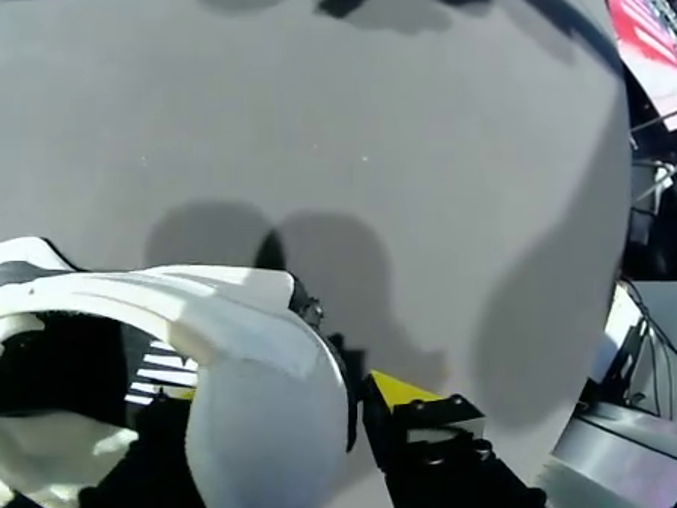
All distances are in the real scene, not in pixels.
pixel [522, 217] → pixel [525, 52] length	16 cm
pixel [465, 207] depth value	18 cm
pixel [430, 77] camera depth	18 cm
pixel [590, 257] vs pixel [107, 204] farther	Pixel [590, 257]
